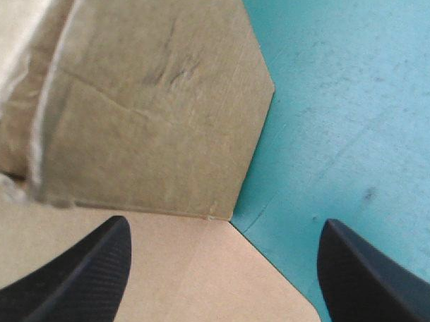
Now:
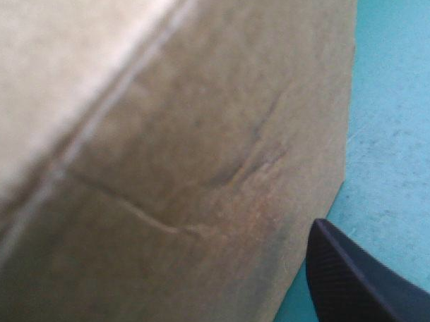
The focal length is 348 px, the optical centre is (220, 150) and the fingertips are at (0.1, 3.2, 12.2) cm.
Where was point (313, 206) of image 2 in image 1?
[244, 110]
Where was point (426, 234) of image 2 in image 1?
[337, 122]
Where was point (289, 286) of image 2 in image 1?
[243, 177]
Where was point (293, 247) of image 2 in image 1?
[236, 144]
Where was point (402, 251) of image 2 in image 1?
[319, 137]
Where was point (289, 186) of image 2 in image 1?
[214, 91]
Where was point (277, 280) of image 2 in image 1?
[228, 169]
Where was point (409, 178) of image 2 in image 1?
[324, 80]
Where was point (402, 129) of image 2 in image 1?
[319, 40]
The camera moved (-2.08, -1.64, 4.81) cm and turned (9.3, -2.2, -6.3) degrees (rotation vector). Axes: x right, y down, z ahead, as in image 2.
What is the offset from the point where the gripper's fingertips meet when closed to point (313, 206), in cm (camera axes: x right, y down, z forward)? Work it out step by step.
Same point in image 1: (244, 110)
Lens distortion: small
Corrected for the turn = (244, 110) rotated by (-9.3, 2.2, 6.3) degrees = (258, 170)
Disparity in x = 258 - 313 = -55 px
Pixels from centre = 258 - 220 = 38 px
Depth = (focal length * move right - pixels from centre * move ahead) / disparity = (348 * (-2.08) - 38 * 4.81) / (-55) = (-723.84 - 182.78) / (-55) = -906.62 / (-55) = 16.5 cm
Right of the camera = (x - centre x) * depth / focal length = (313 - 220) * 16.5 / 348 = 4.4 cm
Down from the camera = (y - centre y) * depth / focal length = (206 - 150) * 16.5 / 348 = 2.7 cm
Offset = (right, down, depth) - fingertips = (4.4, 2.7, 16.5) - (0.1, 3.2, 12.2) = (4.3, -0.5, 4.3) cm
Would the fingertips close on that exact spot? no
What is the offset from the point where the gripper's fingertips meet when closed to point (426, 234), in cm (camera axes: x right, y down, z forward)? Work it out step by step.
Same point in image 1: (337, 122)
Lens distortion: small
Corrected for the turn = (337, 122) rotated by (-9.3, 2.2, 6.3) degrees = (352, 193)
Disparity in x = 352 - 426 = -74 px
Pixels from centre = 352 - 220 = 132 px
Depth = (focal length * move right - pixels from centre * move ahead) / disparity = (348 * (-2.08) - 132 * 4.81) / (-74) = (-723.84 - 634.92) / (-74) = -1358.76 / (-74) = 18.4 cm
Right of the camera ≈ 10.7 cm
Down from the camera ≈ 4.4 cm
Offset = (right, down, depth) - fingertips = (10.7, 4.4, 18.4) - (0.1, 3.2, 12.2) = (10.6, 1.2, 6.2) cm
Would the fingertips close on that exact spot? no
